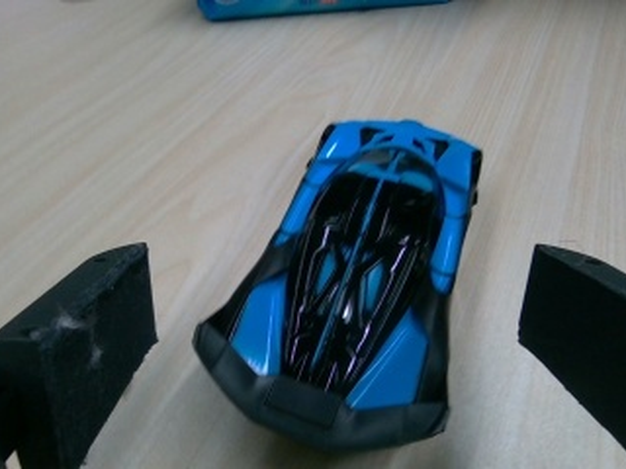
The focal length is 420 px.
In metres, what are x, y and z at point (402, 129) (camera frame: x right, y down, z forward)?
(0.038, -0.045, 0.185)

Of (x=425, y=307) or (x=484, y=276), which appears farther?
(x=484, y=276)

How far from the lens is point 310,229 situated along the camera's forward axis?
0.14 meters

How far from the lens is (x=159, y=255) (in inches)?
6.94

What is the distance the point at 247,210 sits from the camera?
0.19 m

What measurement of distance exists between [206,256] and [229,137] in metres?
0.08

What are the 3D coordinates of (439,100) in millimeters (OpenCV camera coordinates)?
(70, -75, 238)

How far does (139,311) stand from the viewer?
8.5 centimetres

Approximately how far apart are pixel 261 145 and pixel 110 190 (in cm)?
7.8

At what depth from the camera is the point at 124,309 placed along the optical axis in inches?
3.09

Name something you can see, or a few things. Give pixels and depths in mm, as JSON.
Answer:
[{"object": "car", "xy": [355, 284], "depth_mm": 126}]

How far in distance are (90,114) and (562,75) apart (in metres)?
0.28

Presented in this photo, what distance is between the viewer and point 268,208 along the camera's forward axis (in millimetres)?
191

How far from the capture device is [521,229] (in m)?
0.18

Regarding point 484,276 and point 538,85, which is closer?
point 484,276

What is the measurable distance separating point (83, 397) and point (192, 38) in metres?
0.30

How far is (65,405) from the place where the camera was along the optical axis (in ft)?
0.20

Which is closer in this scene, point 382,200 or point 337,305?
point 337,305
